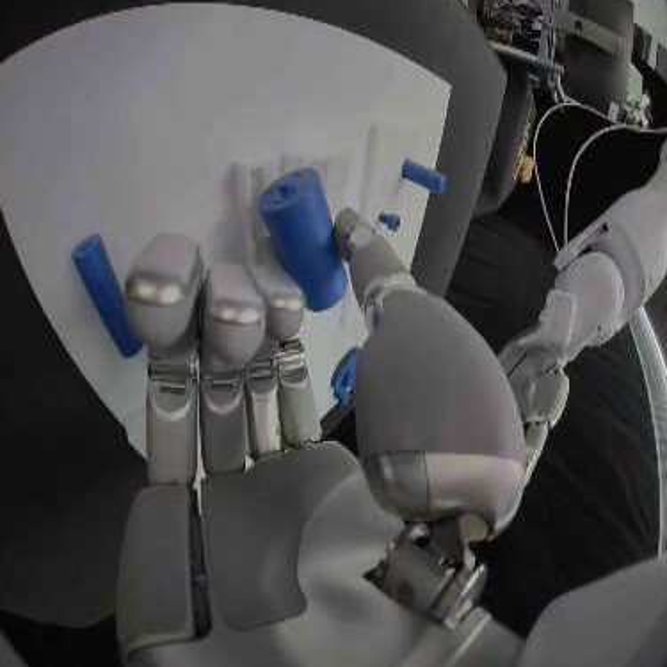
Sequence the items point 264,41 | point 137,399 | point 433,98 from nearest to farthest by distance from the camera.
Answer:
point 264,41 < point 137,399 < point 433,98

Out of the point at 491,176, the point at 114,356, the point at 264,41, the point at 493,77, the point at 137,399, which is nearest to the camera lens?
the point at 264,41

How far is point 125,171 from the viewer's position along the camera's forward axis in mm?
66

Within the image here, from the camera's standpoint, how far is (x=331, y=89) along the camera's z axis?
11.6 centimetres

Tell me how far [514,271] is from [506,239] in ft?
1.517

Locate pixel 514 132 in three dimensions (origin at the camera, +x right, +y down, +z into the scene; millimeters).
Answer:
(933, -778, 827)

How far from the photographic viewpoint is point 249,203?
0.393ft

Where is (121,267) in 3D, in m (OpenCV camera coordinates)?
(-0.100, -0.023, 0.083)

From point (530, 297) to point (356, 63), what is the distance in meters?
1.909

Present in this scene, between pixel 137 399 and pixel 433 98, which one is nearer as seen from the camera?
pixel 137 399

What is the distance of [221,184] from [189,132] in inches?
1.08

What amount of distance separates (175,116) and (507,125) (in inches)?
55.23

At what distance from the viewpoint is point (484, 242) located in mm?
1724

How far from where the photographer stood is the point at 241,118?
0.299ft

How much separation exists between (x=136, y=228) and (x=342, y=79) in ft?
0.452

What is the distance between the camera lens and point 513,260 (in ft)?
5.393

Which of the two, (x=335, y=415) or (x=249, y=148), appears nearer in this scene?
(x=249, y=148)

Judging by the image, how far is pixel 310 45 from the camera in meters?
0.091

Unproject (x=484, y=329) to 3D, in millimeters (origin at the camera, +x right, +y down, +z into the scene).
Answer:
(831, -2, 1170)

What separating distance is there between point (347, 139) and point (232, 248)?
100 millimetres

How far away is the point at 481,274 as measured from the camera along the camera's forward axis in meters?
1.459

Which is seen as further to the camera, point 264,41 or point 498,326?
point 498,326

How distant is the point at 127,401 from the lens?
12.0cm
